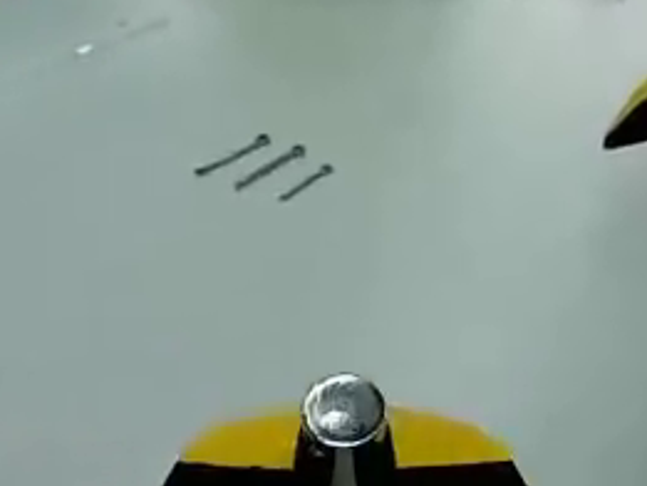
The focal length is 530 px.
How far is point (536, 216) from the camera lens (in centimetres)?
25.5

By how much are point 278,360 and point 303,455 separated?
0.317ft

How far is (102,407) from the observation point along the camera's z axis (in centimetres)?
16.4

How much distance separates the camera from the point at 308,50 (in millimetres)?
431

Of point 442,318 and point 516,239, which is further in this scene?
point 516,239

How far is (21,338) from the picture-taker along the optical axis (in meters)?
0.182

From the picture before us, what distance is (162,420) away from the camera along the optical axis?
163 mm

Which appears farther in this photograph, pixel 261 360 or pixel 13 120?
pixel 13 120

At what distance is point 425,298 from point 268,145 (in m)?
0.141

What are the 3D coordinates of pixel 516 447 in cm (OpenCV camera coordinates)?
(6.3, 7.0, 15.8)

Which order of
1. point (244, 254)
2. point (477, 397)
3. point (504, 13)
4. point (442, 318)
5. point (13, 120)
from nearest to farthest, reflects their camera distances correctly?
point (477, 397), point (442, 318), point (244, 254), point (13, 120), point (504, 13)

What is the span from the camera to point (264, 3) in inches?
21.72

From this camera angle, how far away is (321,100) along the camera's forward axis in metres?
0.350

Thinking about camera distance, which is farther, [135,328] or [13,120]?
[13,120]

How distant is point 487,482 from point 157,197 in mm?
221

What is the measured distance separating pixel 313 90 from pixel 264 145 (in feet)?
0.284

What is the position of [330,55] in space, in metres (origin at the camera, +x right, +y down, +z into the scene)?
(0.006, -0.156, 0.420)

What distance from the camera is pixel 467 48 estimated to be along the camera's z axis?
45.5 centimetres

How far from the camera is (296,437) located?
0.317 feet

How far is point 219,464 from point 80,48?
18.44 inches

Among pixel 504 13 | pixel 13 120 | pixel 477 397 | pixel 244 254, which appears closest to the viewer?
pixel 477 397

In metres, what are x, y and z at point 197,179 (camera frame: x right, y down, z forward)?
(-0.067, -0.033, 0.272)

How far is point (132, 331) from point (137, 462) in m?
0.057
